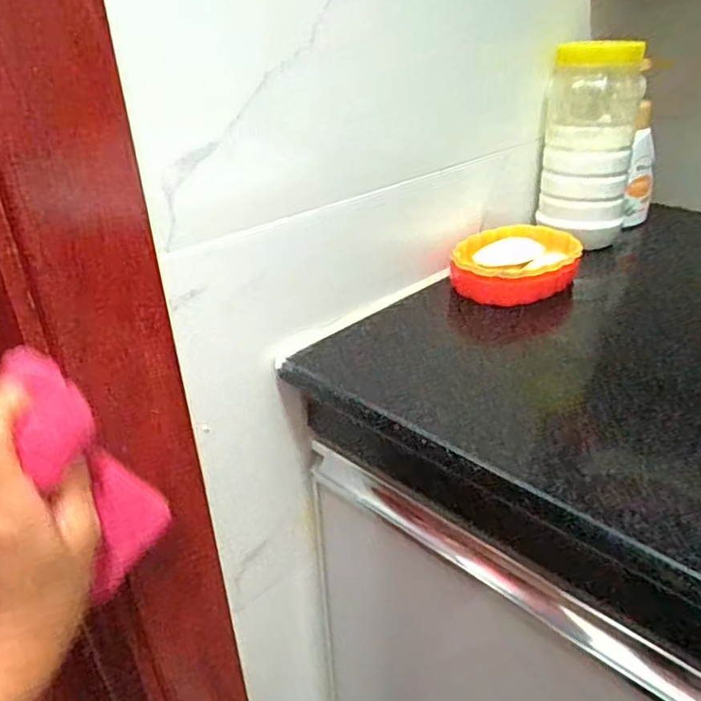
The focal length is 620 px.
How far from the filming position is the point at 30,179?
272mm

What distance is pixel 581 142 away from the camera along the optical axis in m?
0.53

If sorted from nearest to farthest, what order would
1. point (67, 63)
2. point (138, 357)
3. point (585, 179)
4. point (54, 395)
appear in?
point (67, 63), point (54, 395), point (138, 357), point (585, 179)

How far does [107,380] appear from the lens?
0.33 meters

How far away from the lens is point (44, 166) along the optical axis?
27.3 centimetres

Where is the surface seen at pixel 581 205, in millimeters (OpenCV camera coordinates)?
(219, -137, 577)

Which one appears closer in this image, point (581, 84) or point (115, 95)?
point (115, 95)

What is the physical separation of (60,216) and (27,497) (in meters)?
0.13

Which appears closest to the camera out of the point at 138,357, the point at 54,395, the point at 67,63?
the point at 67,63

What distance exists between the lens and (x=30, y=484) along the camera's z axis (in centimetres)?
28.4

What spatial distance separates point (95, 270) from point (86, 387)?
0.06m

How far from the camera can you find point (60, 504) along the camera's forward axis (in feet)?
1.00

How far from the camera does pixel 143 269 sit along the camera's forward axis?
0.32 metres

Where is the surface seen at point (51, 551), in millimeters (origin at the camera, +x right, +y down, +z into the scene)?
(-137, 92, 289)

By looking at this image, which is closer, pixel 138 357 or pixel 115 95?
pixel 115 95

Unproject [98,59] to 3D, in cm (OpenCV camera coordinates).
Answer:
(-10.9, -12.7, 26.9)

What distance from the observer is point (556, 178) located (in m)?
0.57

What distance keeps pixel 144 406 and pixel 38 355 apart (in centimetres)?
6.6

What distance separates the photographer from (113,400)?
332 millimetres

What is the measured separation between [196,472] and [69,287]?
0.495 feet

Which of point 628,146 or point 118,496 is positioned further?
point 628,146

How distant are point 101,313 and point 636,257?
564mm

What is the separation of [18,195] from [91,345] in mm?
80
